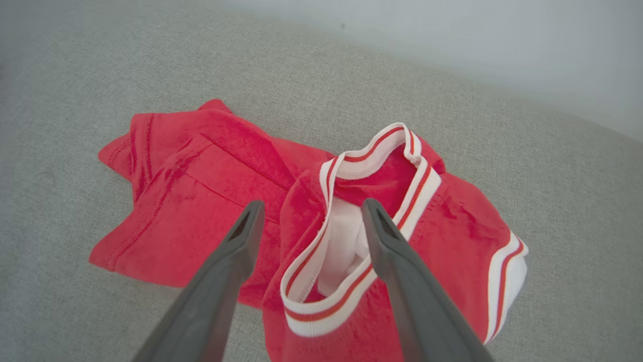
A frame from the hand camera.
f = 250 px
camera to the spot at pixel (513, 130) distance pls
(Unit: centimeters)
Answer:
about 27 centimeters
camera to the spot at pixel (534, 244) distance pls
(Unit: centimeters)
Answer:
about 23 centimeters
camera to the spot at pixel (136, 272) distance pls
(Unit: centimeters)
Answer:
about 18 centimeters
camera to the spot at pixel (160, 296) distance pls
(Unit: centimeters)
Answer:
about 20 centimeters
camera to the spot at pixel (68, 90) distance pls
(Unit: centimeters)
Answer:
about 25 centimeters
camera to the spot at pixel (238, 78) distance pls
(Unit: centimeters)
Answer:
about 27 centimeters
